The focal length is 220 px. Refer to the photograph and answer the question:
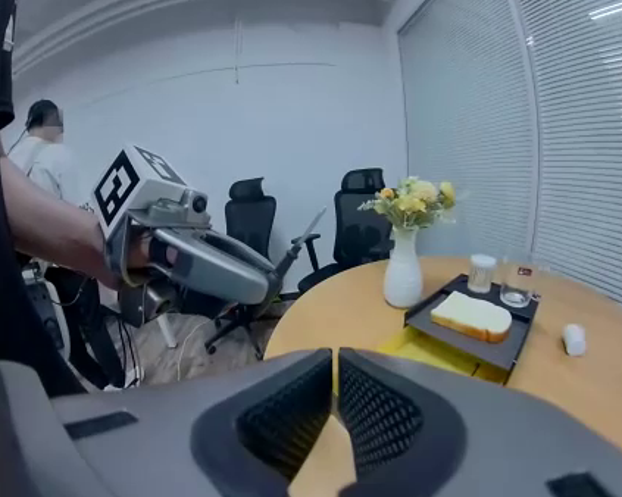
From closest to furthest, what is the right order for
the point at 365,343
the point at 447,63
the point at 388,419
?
the point at 388,419
the point at 365,343
the point at 447,63

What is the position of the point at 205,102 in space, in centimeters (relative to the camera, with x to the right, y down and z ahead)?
(-91.9, -121.2, 160.9)

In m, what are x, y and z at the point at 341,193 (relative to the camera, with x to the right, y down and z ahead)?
(0.227, -0.415, 1.623)

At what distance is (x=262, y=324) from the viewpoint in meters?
1.779

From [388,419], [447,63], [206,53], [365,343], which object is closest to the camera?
[388,419]

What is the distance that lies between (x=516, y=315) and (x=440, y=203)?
0.969 feet

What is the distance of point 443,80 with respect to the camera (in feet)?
3.395

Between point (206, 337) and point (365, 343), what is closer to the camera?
point (365, 343)

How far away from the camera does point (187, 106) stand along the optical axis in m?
1.606

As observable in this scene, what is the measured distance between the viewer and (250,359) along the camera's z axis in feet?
4.693

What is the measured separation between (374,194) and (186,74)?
1.923 meters

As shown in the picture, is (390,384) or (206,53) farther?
(206,53)

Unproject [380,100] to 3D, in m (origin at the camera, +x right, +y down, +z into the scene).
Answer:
(0.564, -1.271, 1.628)

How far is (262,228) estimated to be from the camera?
1.599 meters

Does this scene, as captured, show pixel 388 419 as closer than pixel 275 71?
Yes

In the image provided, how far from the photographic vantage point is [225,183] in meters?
1.771

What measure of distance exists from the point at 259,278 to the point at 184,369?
1664 mm

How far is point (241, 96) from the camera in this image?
1613 mm

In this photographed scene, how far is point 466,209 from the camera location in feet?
3.530

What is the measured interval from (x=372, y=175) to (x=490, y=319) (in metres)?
1.327

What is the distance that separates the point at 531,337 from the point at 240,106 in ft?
7.101

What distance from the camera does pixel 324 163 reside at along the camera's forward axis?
175.5 cm

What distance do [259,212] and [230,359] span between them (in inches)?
41.55
